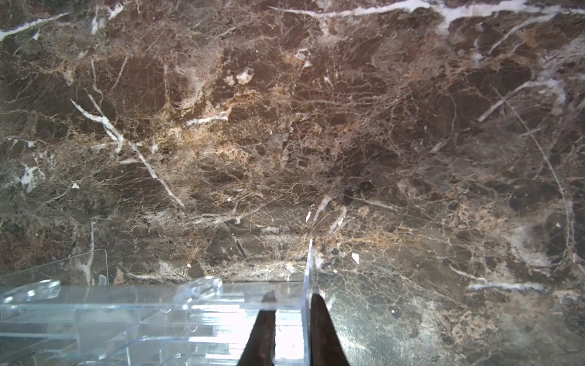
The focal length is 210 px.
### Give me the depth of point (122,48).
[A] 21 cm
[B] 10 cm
[A] 21 cm

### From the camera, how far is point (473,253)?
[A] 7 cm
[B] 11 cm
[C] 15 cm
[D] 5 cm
[C] 15 cm

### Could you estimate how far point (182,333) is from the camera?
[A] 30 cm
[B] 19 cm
[B] 19 cm

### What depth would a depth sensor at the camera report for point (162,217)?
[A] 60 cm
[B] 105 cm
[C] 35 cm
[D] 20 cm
[D] 20 cm

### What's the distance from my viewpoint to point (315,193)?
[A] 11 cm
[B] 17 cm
[B] 17 cm

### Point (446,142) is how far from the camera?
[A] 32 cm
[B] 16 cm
[B] 16 cm

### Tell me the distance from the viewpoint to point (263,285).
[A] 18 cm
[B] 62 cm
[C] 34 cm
[A] 18 cm

